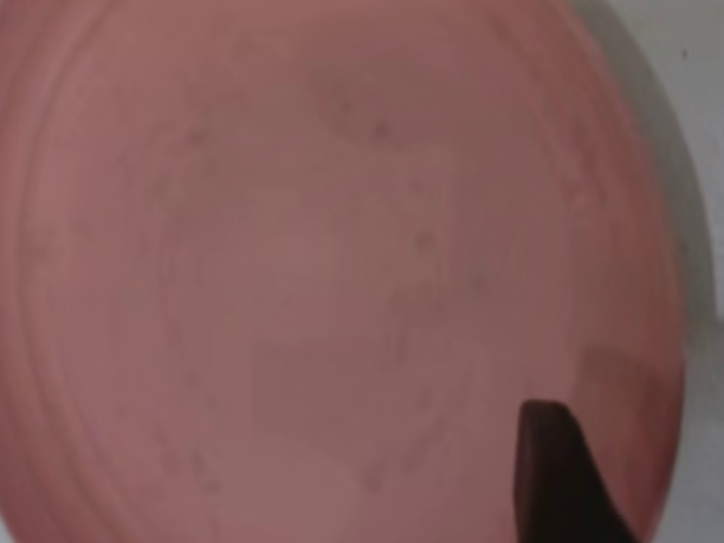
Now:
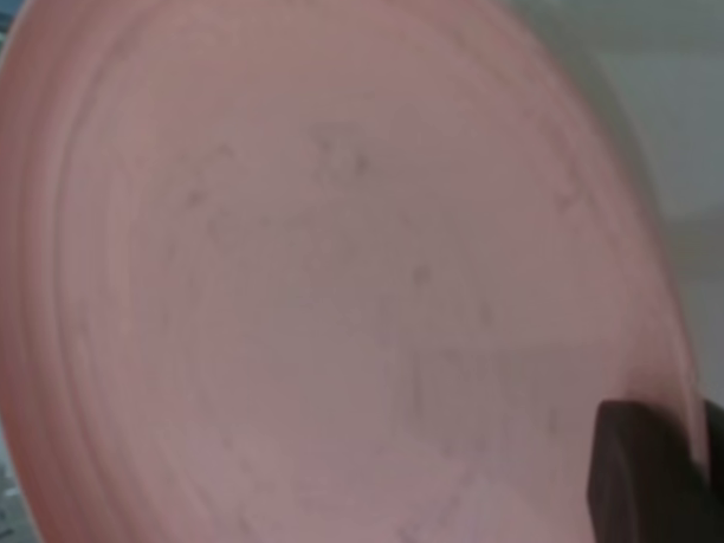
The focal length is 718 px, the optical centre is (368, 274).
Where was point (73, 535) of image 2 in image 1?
out of view
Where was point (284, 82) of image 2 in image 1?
out of view
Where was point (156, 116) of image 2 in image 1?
out of view
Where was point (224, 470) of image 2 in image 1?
out of view
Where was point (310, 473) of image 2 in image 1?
out of view
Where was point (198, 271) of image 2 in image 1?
out of view
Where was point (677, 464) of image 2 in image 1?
on the gripper
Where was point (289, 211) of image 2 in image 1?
out of view
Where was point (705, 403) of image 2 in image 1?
on the gripper
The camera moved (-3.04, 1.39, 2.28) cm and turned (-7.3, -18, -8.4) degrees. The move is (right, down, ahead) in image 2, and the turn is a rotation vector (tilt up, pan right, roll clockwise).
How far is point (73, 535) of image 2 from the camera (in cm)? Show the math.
Match in image 1: out of view, so can't triangulate
Estimated depth ≈ 20.8 cm
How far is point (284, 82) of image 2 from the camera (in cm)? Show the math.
Match in image 1: out of view, so can't triangulate
Estimated depth ≈ 15.7 cm
